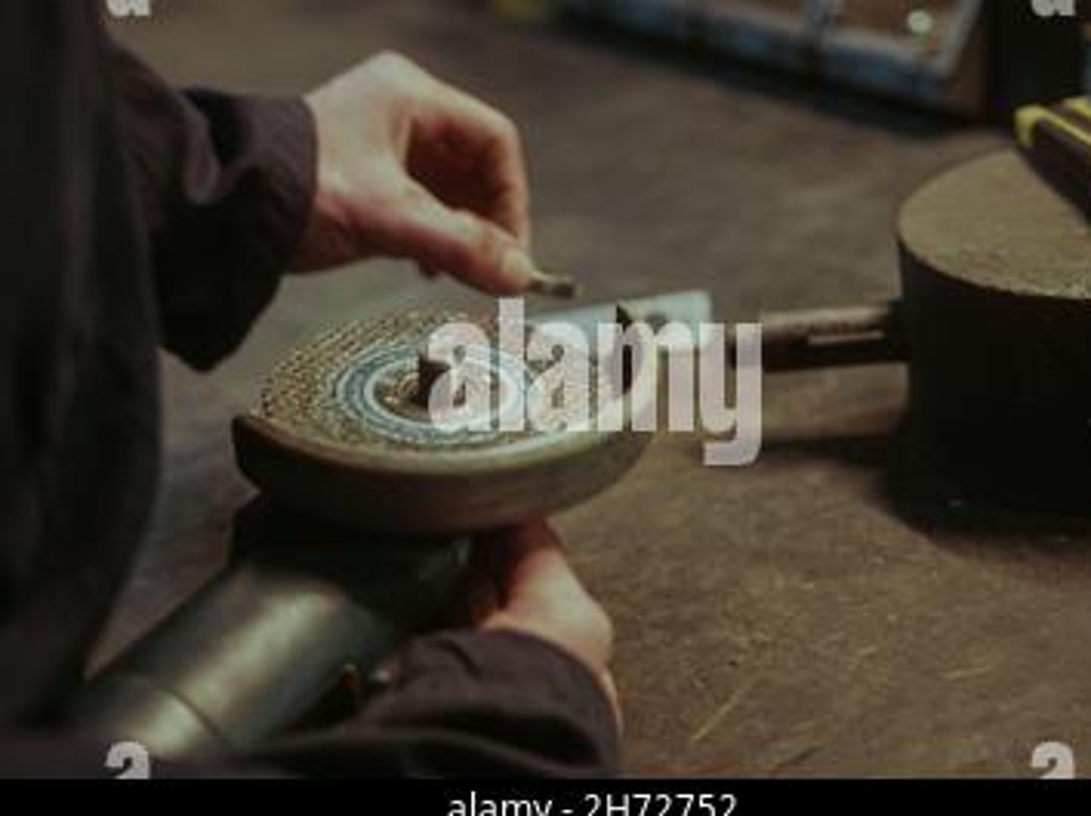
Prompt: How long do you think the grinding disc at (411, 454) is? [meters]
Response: close to 0.130m

